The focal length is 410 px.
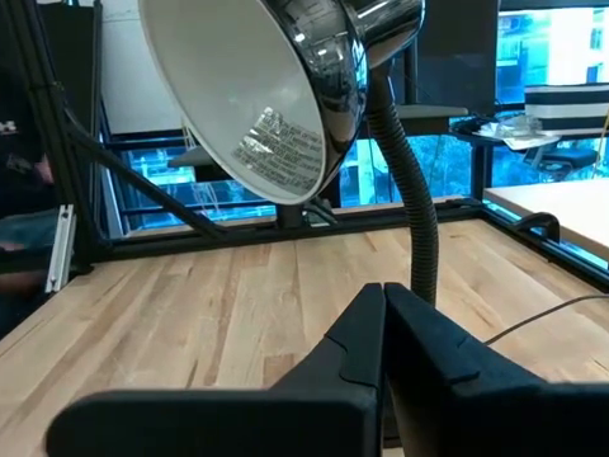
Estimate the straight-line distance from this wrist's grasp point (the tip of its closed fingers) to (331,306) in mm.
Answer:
411

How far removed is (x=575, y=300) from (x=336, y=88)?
0.434 metres

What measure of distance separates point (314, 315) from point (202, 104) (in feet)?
1.027

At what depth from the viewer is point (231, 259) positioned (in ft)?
2.307

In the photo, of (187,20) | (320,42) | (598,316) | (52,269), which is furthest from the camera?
(52,269)

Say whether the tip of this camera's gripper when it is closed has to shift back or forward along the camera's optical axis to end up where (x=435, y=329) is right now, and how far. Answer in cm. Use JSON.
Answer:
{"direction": "back", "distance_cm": 3.4}

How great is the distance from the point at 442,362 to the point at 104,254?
796mm

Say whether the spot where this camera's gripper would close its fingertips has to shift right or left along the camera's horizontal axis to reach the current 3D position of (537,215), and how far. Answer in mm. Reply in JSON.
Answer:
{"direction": "right", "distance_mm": 371}

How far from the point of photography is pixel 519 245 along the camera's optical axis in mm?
623

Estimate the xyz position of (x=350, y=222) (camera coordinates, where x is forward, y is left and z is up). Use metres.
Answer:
(0.788, -0.091, 0.011)

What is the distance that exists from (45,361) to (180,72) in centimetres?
38.6

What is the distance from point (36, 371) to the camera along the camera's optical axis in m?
0.450

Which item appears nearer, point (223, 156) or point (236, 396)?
point (236, 396)

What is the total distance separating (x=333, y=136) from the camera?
0.569ft

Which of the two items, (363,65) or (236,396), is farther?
(363,65)

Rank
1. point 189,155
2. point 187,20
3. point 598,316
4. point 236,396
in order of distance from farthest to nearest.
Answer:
point 189,155 → point 598,316 → point 187,20 → point 236,396

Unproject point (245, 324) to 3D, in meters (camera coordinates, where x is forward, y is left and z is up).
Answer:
(0.493, 0.068, -0.113)

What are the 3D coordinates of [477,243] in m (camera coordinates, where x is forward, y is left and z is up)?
(0.650, -0.286, -0.024)

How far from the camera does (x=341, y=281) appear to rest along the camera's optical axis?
0.575 meters

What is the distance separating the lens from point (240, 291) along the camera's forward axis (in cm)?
58.1

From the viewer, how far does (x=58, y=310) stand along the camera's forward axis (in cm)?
59.0

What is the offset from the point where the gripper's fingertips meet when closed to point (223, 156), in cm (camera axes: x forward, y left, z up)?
(15.1, 7.0, 6.3)

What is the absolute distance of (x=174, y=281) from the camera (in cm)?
64.2

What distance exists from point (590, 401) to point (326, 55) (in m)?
0.158

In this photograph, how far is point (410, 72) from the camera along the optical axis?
1.485 meters

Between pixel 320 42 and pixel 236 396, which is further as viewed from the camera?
pixel 320 42

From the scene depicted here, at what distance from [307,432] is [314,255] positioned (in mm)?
647
